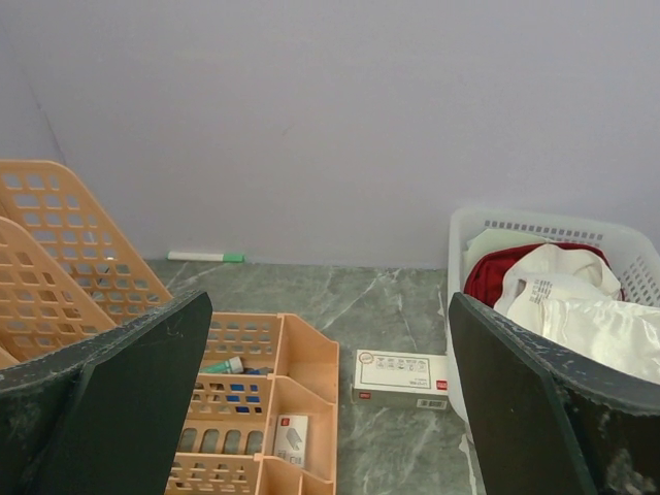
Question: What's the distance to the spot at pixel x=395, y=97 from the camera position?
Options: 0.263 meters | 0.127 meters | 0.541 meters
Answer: 0.541 meters

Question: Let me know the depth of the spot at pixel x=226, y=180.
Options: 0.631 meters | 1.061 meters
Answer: 0.631 meters

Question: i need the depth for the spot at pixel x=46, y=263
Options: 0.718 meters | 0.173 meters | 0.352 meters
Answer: 0.352 meters

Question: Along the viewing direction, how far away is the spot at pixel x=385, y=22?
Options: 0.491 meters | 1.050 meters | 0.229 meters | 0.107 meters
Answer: 0.491 meters

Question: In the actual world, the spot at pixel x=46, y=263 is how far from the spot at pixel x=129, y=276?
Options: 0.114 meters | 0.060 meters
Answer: 0.114 meters

